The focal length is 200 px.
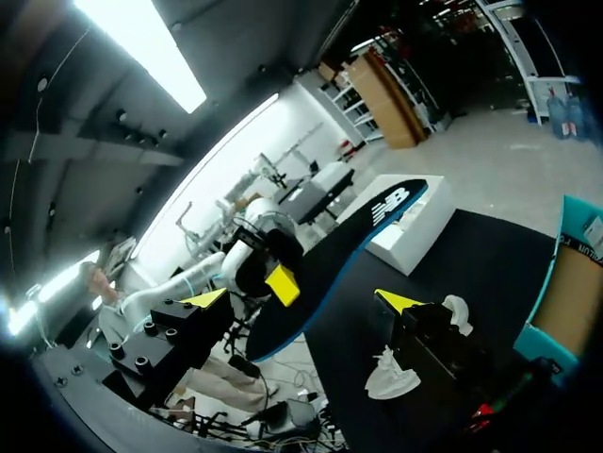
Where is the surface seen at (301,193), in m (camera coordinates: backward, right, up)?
(-2.383, -0.011, 0.336)

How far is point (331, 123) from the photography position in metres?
4.535

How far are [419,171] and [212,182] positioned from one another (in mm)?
4235

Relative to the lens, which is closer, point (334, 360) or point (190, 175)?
point (334, 360)

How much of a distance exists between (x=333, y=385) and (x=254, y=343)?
430 millimetres

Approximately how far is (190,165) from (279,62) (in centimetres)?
346.1

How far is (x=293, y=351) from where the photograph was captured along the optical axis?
1.577 metres

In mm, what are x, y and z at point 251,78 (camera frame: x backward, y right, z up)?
(-3918, -1262, 3548)

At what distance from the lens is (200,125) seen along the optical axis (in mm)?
3986

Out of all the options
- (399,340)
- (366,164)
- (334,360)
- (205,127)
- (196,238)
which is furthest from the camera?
(205,127)

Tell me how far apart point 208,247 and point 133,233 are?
4385mm

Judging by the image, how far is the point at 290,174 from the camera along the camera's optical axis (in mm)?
4217

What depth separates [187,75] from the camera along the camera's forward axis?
1232 millimetres

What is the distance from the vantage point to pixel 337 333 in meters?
0.564

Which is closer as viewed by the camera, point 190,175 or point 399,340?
point 399,340

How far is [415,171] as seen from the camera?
229.8 centimetres

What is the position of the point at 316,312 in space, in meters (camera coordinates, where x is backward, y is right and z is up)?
(-0.144, 0.011, -0.071)

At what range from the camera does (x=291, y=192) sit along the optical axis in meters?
2.884

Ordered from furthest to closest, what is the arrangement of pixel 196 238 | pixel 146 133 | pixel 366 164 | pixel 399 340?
pixel 366 164, pixel 146 133, pixel 196 238, pixel 399 340

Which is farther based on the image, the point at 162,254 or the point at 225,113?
the point at 162,254

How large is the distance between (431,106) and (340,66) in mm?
2344

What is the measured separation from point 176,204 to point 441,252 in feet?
17.067

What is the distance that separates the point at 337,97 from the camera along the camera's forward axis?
399.1 centimetres
